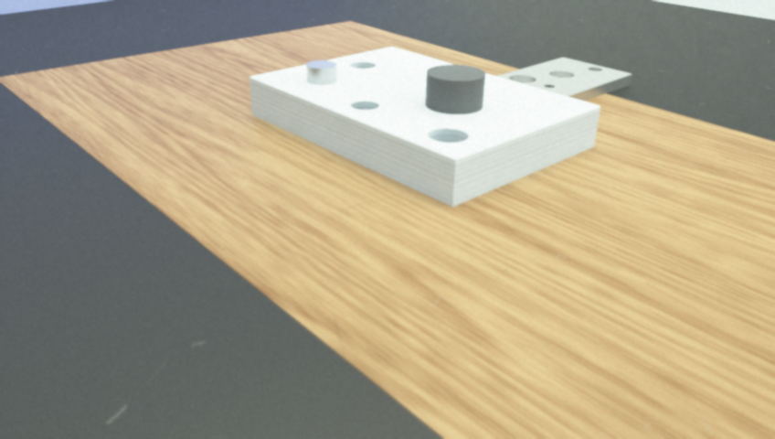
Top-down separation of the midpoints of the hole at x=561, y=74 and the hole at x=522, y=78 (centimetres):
3
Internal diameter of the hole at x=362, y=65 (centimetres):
2
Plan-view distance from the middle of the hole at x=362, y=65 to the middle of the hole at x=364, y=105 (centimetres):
8
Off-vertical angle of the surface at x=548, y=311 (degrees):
90
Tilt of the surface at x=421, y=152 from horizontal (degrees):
89
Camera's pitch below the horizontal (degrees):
27
